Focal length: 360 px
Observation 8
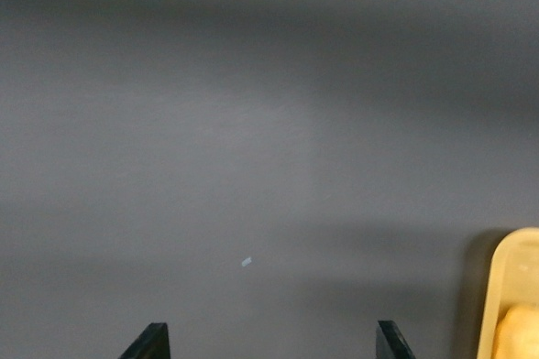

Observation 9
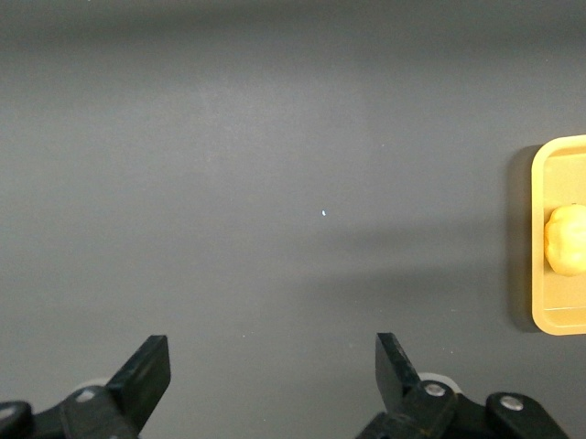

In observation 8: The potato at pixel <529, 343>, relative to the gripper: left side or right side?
Right.

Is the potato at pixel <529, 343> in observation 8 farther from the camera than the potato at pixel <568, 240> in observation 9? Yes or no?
No.

